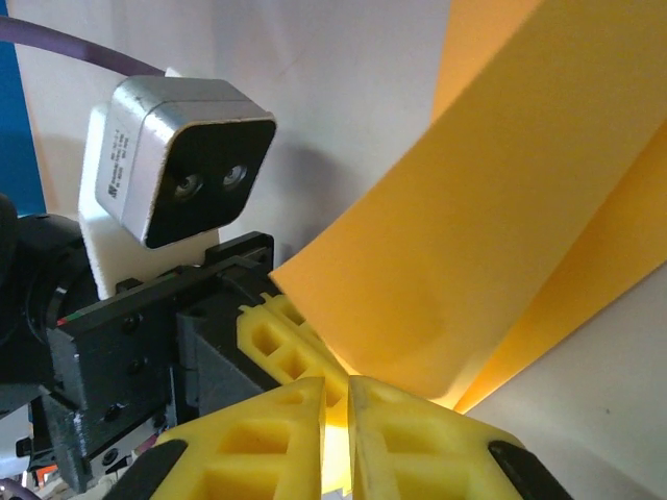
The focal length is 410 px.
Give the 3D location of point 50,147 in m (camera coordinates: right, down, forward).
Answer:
(-0.385, -0.141, 0.556)

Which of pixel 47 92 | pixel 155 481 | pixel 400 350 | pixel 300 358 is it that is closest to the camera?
pixel 155 481

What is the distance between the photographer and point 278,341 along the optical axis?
128 millimetres

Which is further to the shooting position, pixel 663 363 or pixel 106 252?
pixel 106 252

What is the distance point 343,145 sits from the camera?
5.76 inches

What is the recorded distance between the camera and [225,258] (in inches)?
6.65

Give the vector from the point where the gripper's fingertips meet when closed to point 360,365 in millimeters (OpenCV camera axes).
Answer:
(6, -4, 11)

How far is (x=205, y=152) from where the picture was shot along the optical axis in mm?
108

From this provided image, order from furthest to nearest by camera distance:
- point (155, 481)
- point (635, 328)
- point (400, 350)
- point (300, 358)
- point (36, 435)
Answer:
1. point (36, 435)
2. point (300, 358)
3. point (400, 350)
4. point (635, 328)
5. point (155, 481)

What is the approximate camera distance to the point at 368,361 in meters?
0.104

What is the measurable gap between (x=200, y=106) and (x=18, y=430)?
0.340m

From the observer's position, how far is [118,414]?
12.6cm

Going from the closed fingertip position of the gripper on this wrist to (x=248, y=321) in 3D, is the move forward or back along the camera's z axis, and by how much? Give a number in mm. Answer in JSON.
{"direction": "forward", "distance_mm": 34}

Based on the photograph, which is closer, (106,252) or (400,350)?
(400,350)

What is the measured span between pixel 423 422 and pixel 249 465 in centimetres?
3.1

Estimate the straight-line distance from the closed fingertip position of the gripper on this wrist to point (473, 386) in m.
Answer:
0.040

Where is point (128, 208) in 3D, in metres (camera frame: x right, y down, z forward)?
(-0.054, -0.011, 0.109)

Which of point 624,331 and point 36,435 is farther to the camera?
point 36,435

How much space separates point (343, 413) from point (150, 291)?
7.0 cm

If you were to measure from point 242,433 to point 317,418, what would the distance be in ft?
0.044

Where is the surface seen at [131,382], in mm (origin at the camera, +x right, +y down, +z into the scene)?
(-62, 41, 126)

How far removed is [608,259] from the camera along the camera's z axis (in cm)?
7.6

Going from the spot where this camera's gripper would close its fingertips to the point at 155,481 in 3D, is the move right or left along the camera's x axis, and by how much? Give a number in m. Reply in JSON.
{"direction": "left", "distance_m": 0.025}

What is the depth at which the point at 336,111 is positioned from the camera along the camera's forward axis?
0.147 metres

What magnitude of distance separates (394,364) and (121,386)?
0.272 feet

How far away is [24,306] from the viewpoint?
16.7 cm
